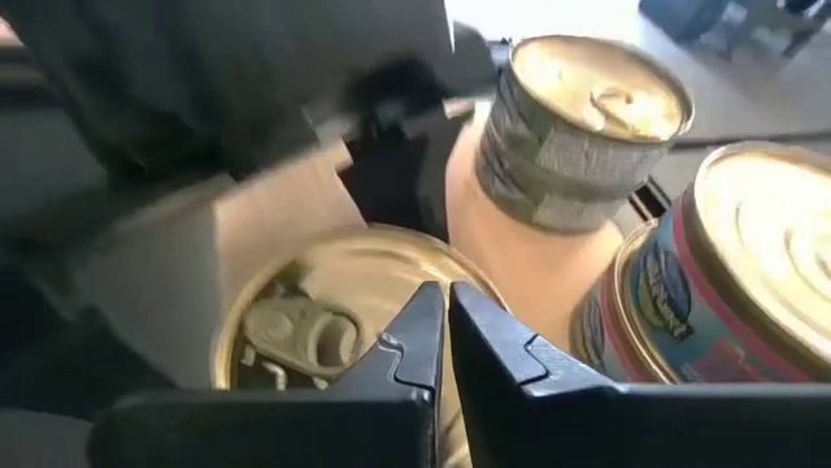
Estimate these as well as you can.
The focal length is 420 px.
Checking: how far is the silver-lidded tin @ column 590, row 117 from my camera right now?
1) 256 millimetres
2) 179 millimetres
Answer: 2
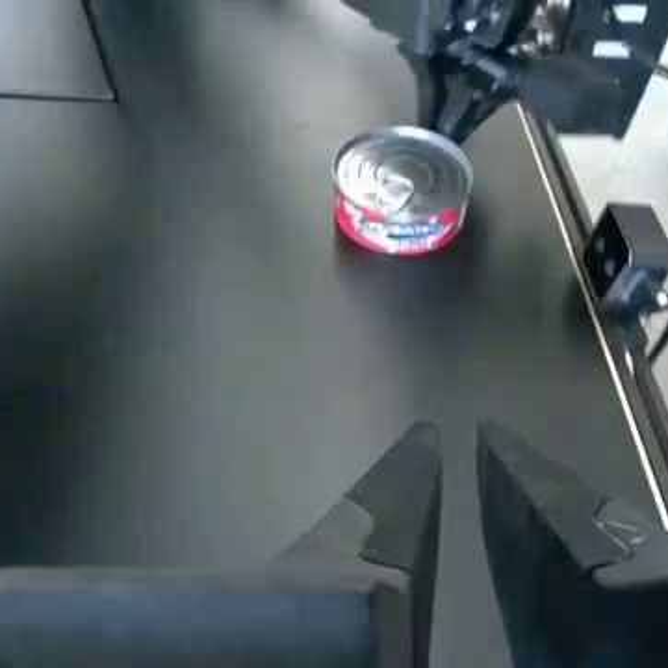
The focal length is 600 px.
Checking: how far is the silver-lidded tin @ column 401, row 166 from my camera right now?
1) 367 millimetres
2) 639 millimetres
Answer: 1
